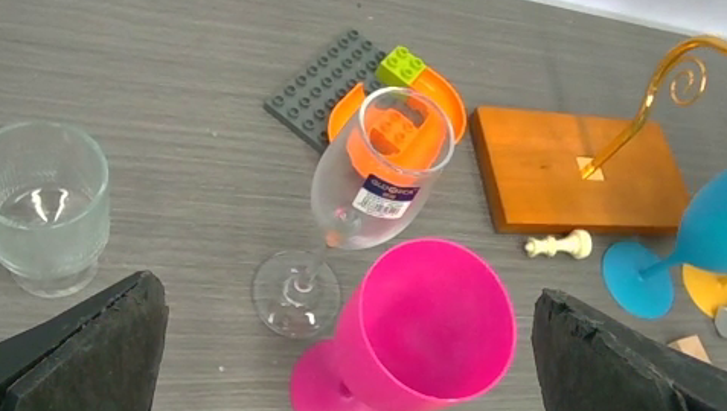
Give me the range from the camera to point (x=369, y=410). I need it in inches.
17.6 inches.
What is the distance between the camera and point (x=72, y=268)? I need it in inches.
15.1 inches.
Can you tell if point (x=424, y=47) is more than 54 inches away from the camera?
No.
How far away from the viewer does point (x=570, y=402) sit? I need it in inches.
4.8 inches.
